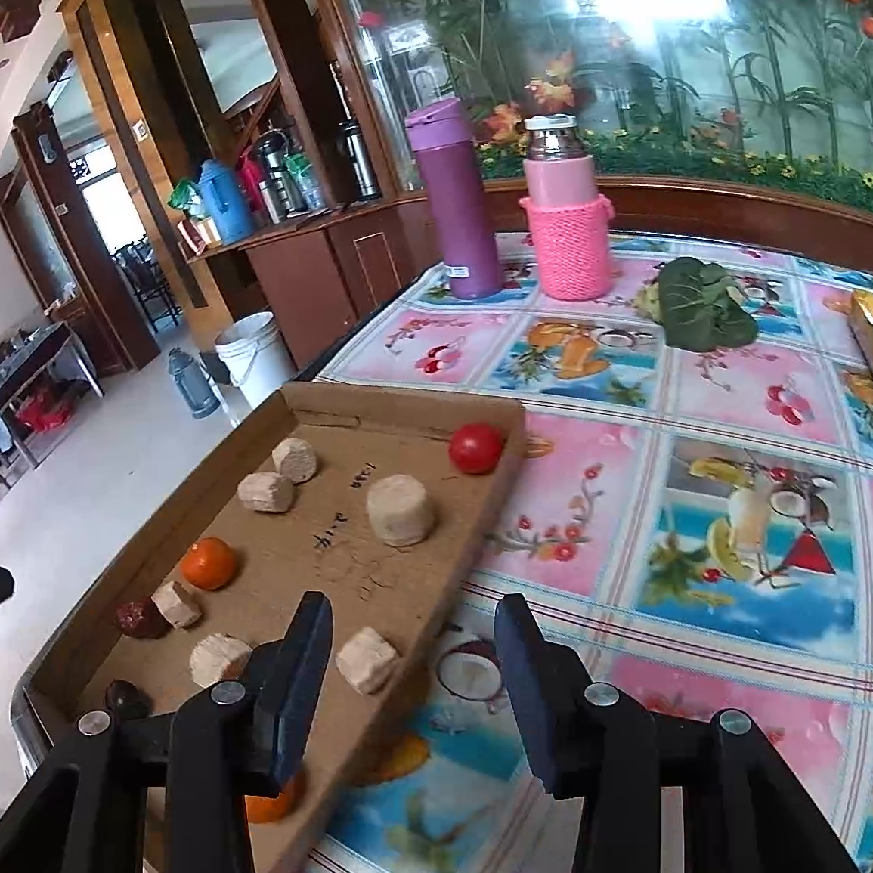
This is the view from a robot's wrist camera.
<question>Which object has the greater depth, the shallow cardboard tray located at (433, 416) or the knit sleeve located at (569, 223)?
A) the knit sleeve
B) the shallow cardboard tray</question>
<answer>A</answer>
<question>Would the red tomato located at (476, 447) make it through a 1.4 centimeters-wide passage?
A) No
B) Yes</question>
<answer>A</answer>
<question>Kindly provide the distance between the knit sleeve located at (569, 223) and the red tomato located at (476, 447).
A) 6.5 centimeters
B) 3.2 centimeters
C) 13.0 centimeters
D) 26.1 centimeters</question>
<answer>D</answer>
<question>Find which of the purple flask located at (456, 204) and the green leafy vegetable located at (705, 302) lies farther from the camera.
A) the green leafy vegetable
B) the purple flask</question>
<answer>B</answer>
